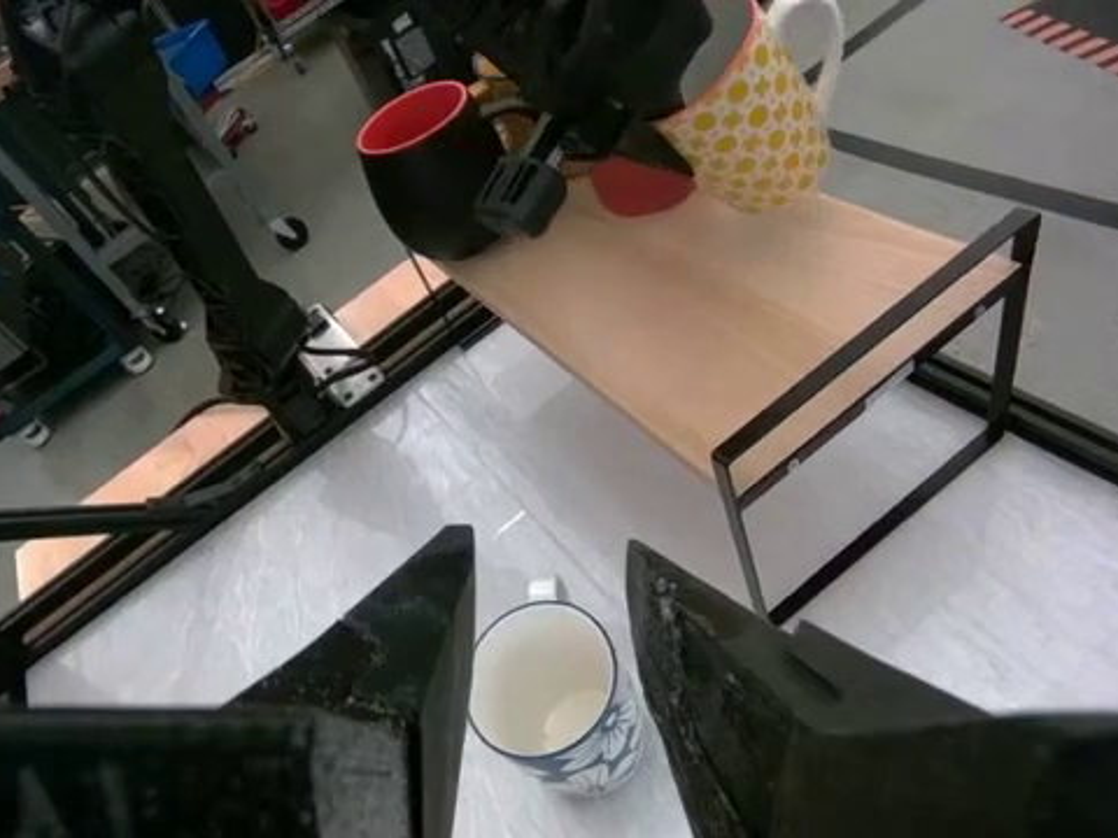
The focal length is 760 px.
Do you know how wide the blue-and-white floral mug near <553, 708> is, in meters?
That'd be about 0.075 m.
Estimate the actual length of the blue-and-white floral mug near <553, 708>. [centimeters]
Looks like 11.4 cm.
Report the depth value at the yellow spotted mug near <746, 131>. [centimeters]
41.0 cm from the camera.
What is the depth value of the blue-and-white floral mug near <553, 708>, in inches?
Roughly 15.0 in from the viewpoint.
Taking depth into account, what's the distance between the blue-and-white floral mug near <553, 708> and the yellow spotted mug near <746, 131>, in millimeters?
~325 mm
